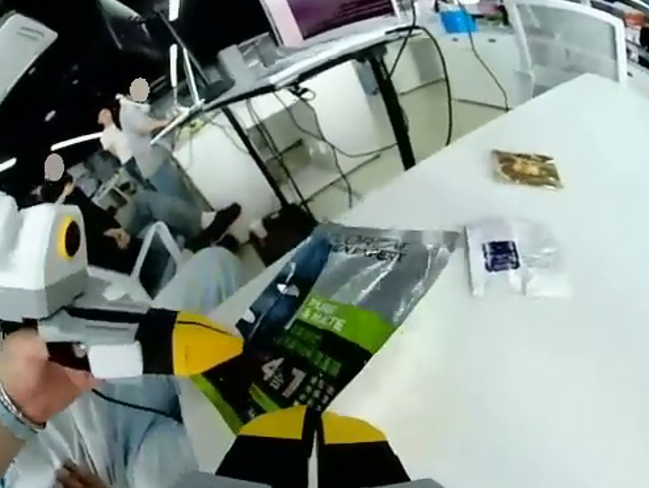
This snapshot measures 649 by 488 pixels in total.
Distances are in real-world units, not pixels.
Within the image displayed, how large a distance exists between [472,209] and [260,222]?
1486 millimetres

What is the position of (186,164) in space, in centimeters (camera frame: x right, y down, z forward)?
(-70.6, -43.6, 128.3)

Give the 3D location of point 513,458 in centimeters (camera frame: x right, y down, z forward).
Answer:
(8.2, 8.5, 6.8)

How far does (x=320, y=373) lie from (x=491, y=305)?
97mm

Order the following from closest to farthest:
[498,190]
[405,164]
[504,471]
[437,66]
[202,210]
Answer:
1. [504,471]
2. [498,190]
3. [405,164]
4. [202,210]
5. [437,66]

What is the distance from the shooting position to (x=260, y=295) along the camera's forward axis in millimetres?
191

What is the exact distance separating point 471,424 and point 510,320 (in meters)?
0.06

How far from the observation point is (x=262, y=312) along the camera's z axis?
176mm

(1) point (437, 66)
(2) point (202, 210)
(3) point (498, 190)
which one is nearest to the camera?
(3) point (498, 190)

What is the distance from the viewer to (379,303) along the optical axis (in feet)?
0.44

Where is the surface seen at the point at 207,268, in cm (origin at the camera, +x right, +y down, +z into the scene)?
(-24.8, 4.7, 55.3)

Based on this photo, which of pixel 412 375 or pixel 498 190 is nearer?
pixel 412 375

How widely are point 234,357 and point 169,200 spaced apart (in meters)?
1.38

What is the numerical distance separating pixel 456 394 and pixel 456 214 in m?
0.13

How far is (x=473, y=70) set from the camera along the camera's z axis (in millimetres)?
1883

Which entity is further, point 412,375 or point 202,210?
point 202,210

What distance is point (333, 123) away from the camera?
5.231 ft

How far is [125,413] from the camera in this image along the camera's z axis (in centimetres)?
37.4

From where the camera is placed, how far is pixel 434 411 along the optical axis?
10.1 centimetres

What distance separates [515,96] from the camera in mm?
1709

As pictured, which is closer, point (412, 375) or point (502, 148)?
point (412, 375)

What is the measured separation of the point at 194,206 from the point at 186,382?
1359mm

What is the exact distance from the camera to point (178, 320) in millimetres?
147
